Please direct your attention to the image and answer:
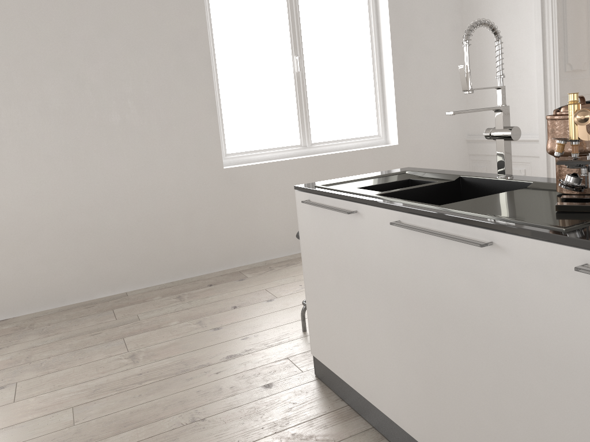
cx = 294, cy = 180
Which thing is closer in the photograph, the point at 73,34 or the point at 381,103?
the point at 73,34

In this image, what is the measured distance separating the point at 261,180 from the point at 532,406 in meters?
3.23

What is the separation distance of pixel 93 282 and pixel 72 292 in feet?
0.50

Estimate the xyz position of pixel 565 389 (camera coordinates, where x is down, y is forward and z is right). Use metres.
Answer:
(0.46, 1.12, 0.59)

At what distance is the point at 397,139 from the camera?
486 centimetres

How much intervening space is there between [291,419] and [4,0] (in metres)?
3.19

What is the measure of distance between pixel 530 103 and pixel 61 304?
13.7 ft

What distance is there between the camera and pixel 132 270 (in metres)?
3.88

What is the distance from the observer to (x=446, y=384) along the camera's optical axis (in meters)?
1.48

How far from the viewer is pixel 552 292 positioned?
1.11 metres

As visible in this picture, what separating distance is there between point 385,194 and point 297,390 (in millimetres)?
992

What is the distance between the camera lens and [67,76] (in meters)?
3.59

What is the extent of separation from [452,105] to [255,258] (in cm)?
252

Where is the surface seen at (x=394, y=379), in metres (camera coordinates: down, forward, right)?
(0.68, 1.73, 0.34)

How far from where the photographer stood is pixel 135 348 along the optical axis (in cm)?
283

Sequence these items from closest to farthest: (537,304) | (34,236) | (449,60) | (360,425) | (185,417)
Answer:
(537,304) → (360,425) → (185,417) → (34,236) → (449,60)

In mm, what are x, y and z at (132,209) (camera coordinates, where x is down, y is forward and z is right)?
(218, 3843, -1224)

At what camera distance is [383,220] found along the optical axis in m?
1.66

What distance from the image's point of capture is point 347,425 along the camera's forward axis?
76.7 inches

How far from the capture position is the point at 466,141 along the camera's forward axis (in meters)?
5.23

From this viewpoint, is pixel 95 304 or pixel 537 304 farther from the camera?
pixel 95 304

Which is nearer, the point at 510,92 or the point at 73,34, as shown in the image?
the point at 73,34

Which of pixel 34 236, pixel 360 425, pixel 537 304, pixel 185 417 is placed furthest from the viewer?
pixel 34 236
